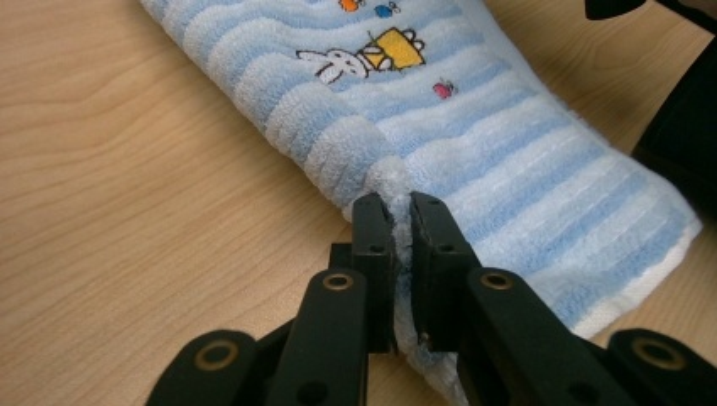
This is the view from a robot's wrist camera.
If I drew a straight line from the point at (224, 232) to the point at (181, 63), how long would it be?
[A] 8.5 cm
[B] 15.4 cm
=> [A] 8.5 cm
Of the point at (181, 63) and the point at (487, 190), which sits deeper in the scene?
[A] the point at (181, 63)
[B] the point at (487, 190)
=> [A] the point at (181, 63)
What distance separates the point at (224, 232) from the camera?
[A] 12.3 cm
[B] 17.4 cm
[C] 8.7 cm
[D] 6.1 cm
=> [A] 12.3 cm
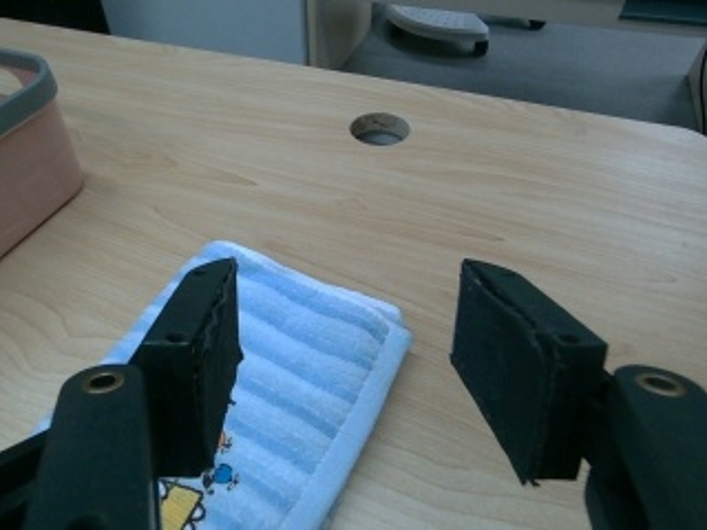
If I drew a straight line from the point at (586, 32) to the point at (34, 76), how long would it be?
[A] 206.2 cm
[B] 52.0 cm
[C] 103.5 cm
[D] 26.1 cm
=> [A] 206.2 cm
Of the point at (701, 433) and the point at (224, 350), which sits deeper in the scene?
[A] the point at (224, 350)
[B] the point at (701, 433)
=> [A] the point at (224, 350)
What distance separates the point at (586, 32) from the camera?
[A] 89.9 cm
[B] 42.8 cm
[C] 395.9 cm
[D] 188.6 cm
=> [D] 188.6 cm
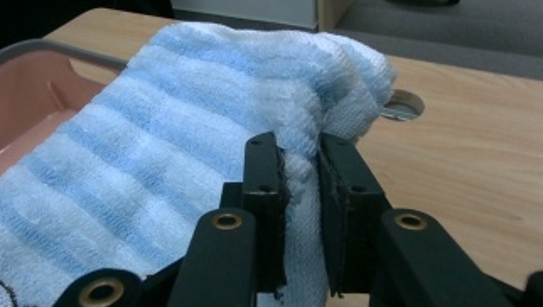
If I drew a straight line from the point at (22, 75) to the point at (439, 161), how long would it be?
[A] 41.9 cm
[B] 78.4 cm
=> [A] 41.9 cm
Of the point at (220, 17) and the point at (486, 123), which sits deeper in the scene?
[A] the point at (220, 17)
[B] the point at (486, 123)
=> [A] the point at (220, 17)
What distance separates the point at (29, 144) from the camera?
[A] 38.4 cm
[B] 22.5 cm
=> [A] 38.4 cm
